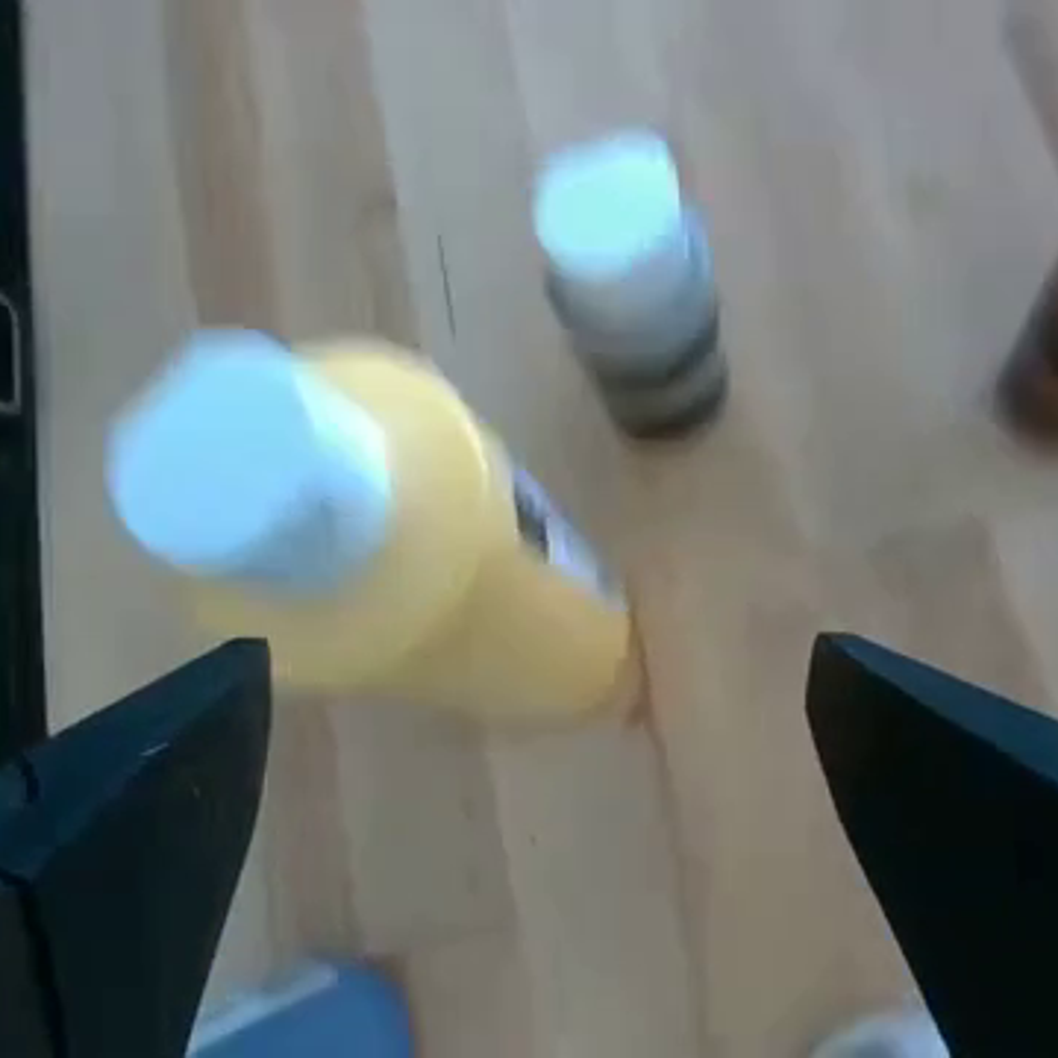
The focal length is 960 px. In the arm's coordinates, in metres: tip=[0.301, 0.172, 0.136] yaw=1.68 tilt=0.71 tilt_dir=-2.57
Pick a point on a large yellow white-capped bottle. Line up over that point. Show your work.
Large yellow white-capped bottle: pixel (392, 559)
Going straight down, the gripper lands at: (722, 735)
Gap right in the image ~ -0.023 m
Gap up in the image ~ 0.017 m
Image right, in the arm's axes = (cos(yaw), sin(yaw)) = (cos(1.68), sin(1.68)) = (-0.109, 0.994)
Image up, in the arm's axes = (-sin(yaw), cos(yaw)) = (-0.994, -0.109)
Move = gap right * image right + gap up * image up = -0.023 * (-0.109, 0.994) + 0.017 * (-0.994, -0.109) = (-0.014, -0.025) m
Goal = tip + move = (0.301, 0.172) + (-0.014, -0.025) = (0.287, 0.147) m
Distance to move = sqrt((-0.014)**2 + (-0.025)**2) = 0.029 m
Lined up already (within 0.02 m)? 0.029 >= 0.02, so no
